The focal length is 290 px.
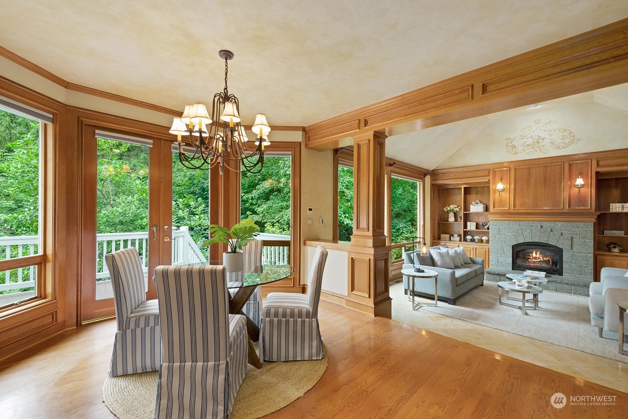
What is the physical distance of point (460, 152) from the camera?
24.3 feet

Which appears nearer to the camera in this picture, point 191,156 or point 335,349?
point 335,349

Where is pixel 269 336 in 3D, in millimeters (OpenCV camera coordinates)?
(-374, 1065, 2447)

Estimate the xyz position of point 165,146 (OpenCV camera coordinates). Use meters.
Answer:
(-1.99, -0.84, 3.89)

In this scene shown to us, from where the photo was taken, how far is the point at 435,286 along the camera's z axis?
4.99m

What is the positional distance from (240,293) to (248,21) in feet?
6.68

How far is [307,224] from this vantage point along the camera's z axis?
4.63 meters

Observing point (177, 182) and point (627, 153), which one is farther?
point (627, 153)

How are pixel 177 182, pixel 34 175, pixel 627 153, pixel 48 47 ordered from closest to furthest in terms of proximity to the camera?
pixel 48 47 → pixel 34 175 → pixel 177 182 → pixel 627 153

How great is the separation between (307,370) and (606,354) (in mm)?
3419

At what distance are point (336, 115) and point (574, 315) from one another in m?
4.77

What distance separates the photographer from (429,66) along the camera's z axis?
2.71m

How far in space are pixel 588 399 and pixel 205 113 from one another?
335cm

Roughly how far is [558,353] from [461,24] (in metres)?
3.56

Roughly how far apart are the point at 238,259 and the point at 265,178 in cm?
241

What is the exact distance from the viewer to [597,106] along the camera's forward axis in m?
5.48

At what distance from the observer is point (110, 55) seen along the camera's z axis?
2549 mm

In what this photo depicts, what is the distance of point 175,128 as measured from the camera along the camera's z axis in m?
2.48

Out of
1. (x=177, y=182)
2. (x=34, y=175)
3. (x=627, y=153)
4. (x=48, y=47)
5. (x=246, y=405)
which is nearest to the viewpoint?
(x=246, y=405)

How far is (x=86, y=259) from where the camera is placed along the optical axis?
3270 millimetres

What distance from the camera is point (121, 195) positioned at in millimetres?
3545

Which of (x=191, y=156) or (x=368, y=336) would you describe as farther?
(x=191, y=156)

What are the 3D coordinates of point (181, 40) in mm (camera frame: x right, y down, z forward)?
(-1045, -1333, 2303)
